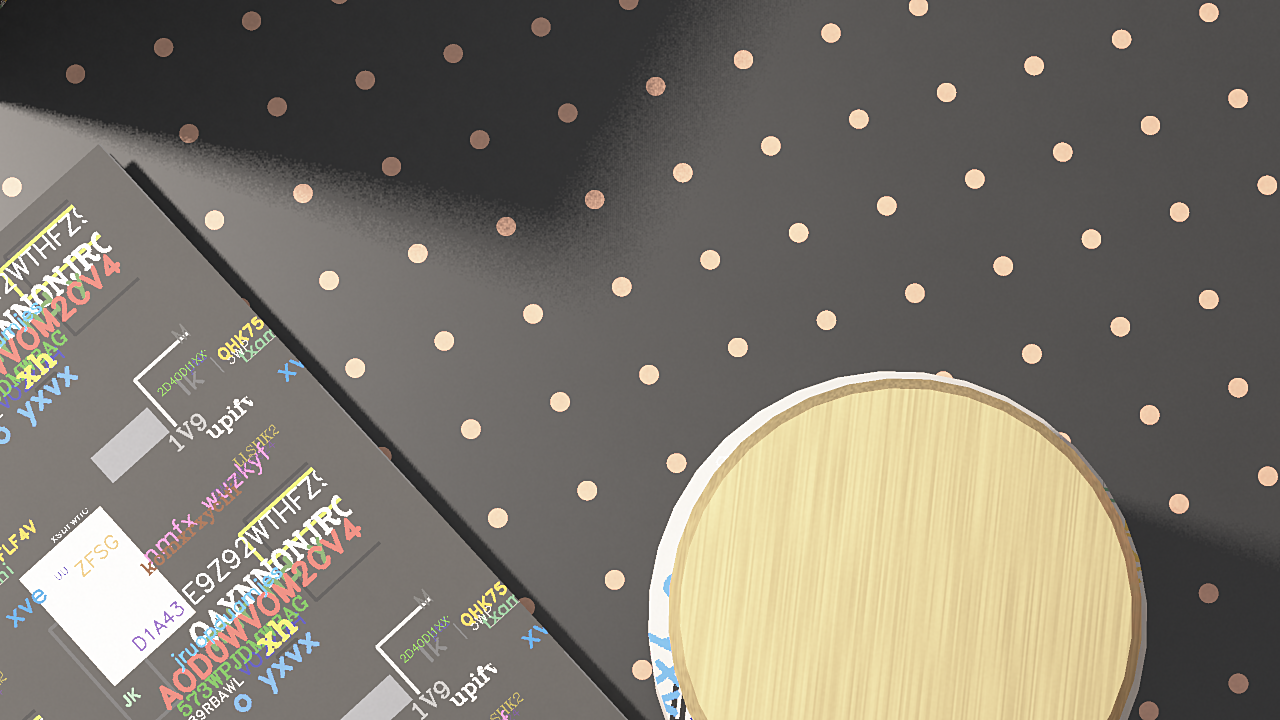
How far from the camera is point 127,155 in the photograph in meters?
0.692

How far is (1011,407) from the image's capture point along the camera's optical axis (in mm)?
561

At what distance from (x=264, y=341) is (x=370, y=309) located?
0.082 ft

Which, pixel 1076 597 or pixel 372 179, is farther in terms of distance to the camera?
pixel 372 179

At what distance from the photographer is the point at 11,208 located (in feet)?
2.265

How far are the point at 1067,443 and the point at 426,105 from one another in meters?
0.180

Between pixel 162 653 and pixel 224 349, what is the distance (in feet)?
0.210

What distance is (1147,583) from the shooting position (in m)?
0.678

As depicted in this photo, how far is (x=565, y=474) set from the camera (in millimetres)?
682

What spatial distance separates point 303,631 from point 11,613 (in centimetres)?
6.0

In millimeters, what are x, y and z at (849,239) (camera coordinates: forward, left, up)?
(688, -44, 25)

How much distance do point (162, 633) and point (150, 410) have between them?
1.82 inches

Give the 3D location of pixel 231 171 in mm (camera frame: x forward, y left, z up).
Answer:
(691, 87, 40)

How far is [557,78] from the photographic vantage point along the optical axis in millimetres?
693

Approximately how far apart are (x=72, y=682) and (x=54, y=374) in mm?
64

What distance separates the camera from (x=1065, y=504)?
21.96 inches

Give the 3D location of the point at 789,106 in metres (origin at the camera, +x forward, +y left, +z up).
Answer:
(0.692, -0.032, 0.054)

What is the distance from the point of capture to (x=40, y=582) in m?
0.669

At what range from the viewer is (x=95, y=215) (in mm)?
679

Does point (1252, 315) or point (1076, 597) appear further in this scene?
point (1252, 315)
